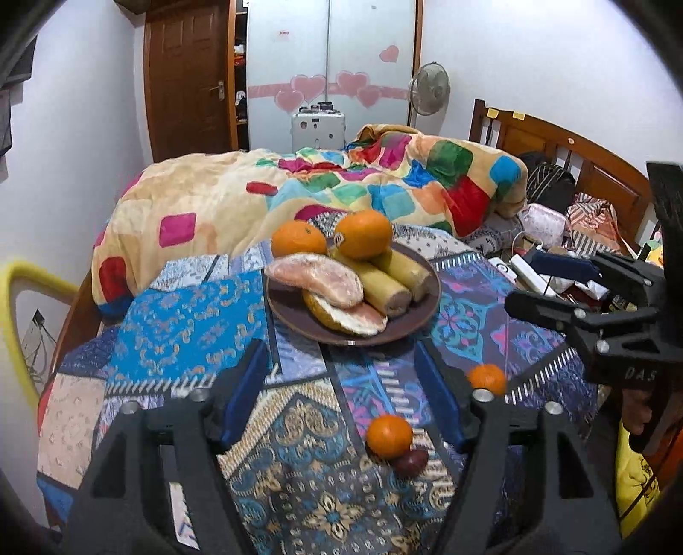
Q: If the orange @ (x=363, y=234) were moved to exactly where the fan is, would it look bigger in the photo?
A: No.
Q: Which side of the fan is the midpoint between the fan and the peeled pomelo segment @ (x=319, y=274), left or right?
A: Left.
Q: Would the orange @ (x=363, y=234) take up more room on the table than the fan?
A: No.
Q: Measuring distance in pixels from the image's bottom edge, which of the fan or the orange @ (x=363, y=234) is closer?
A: The orange.
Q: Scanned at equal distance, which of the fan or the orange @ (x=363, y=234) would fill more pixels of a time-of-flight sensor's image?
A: The fan.
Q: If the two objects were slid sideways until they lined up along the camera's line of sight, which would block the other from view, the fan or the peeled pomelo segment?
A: The peeled pomelo segment.
